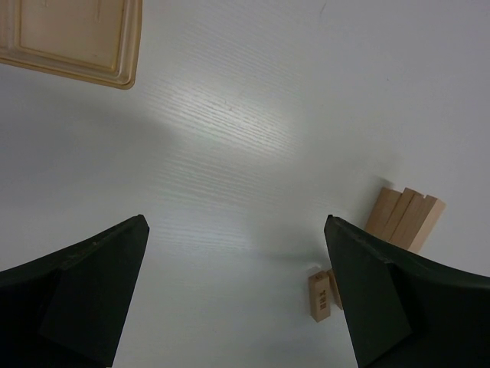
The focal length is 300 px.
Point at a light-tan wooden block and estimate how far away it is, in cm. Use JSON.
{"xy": [318, 284], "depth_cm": 40.2}
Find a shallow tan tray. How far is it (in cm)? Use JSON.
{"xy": [84, 40], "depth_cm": 21.7}
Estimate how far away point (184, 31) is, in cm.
24.5
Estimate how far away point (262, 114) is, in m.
0.30
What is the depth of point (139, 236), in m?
0.14
